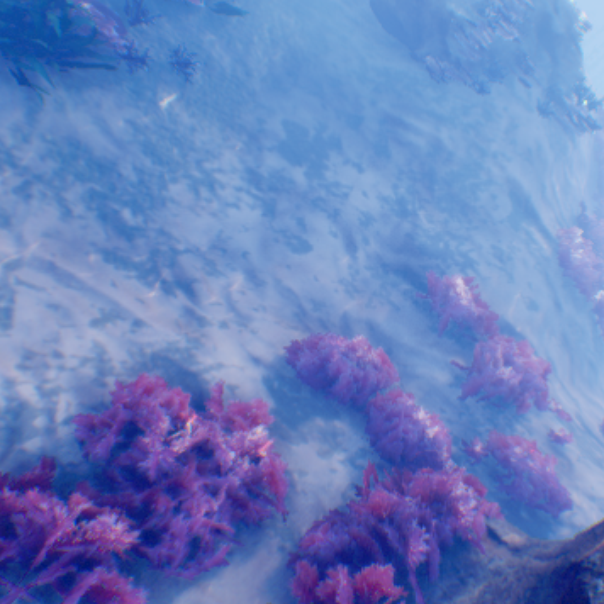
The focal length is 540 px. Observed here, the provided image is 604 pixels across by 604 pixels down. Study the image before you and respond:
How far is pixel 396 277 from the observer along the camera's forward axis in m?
10.2

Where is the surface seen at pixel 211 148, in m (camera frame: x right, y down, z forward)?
(-1.50, -2.66, 9.36)

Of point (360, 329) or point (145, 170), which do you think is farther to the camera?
point (360, 329)

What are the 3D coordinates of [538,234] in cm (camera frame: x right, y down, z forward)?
(583, -166, 1253)

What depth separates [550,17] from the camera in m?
13.3

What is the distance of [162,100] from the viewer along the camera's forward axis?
9057mm

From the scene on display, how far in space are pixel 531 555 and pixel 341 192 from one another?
6.98 m

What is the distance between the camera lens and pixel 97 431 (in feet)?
20.5

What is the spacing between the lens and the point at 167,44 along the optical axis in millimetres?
9506

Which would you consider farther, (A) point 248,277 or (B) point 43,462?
(A) point 248,277

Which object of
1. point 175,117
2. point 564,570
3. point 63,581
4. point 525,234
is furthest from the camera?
point 525,234

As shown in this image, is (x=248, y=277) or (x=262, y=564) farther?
(x=248, y=277)

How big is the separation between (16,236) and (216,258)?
2.64 metres

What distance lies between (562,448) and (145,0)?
10.2 meters

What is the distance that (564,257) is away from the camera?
12.2 meters

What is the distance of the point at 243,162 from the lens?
9.63 meters

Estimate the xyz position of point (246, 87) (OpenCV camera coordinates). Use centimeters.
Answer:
(-103, -419, 1037)

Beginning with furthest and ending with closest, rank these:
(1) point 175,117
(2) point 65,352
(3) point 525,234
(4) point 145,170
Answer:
(3) point 525,234 > (1) point 175,117 > (4) point 145,170 > (2) point 65,352

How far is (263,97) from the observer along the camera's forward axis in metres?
10.5

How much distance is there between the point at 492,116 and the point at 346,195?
16.5 ft

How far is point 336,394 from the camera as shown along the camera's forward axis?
8.04m

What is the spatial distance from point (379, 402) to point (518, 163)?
8010 mm

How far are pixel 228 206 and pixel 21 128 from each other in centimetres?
302
